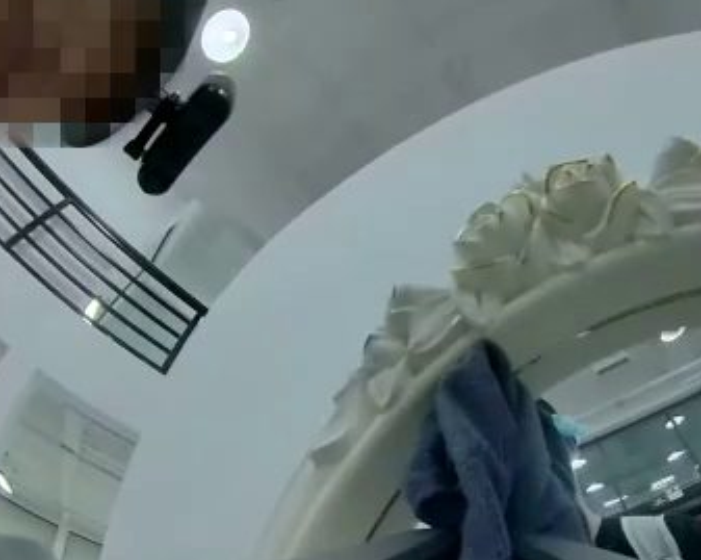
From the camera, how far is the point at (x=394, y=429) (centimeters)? 13.1 centimeters
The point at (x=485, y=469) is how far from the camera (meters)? 0.080 meters
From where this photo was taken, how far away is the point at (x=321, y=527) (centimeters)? 12.3 centimeters
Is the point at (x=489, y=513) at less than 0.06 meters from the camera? nope
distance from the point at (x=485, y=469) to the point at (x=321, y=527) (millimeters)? 90 millimeters
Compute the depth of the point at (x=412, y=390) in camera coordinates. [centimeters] 13.4 centimeters
